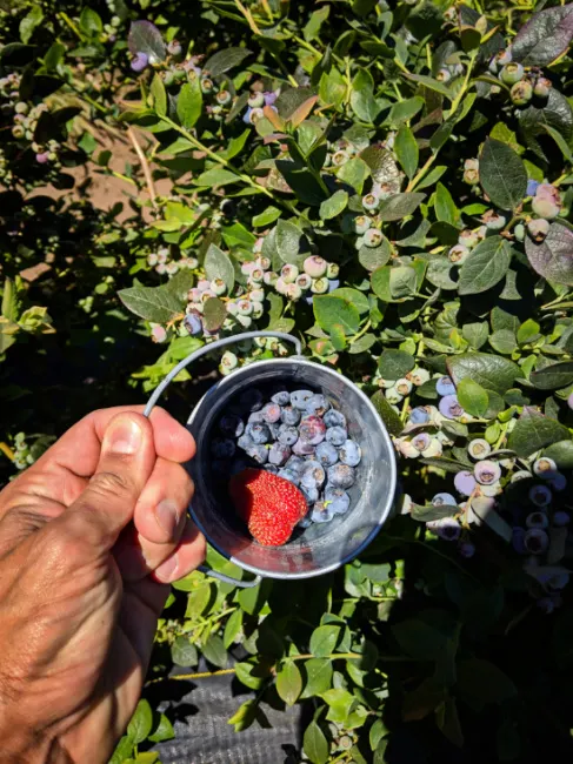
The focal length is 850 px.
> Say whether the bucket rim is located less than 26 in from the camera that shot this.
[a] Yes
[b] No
a
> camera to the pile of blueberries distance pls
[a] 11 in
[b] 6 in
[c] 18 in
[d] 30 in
c
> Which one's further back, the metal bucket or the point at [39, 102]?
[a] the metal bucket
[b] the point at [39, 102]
b
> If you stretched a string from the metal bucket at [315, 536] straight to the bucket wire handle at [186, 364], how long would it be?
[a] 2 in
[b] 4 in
b
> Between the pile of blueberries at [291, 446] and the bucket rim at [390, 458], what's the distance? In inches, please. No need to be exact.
3 in
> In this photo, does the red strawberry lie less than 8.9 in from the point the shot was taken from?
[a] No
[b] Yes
a
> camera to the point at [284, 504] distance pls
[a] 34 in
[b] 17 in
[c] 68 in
b
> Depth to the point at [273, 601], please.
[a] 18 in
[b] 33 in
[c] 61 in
a
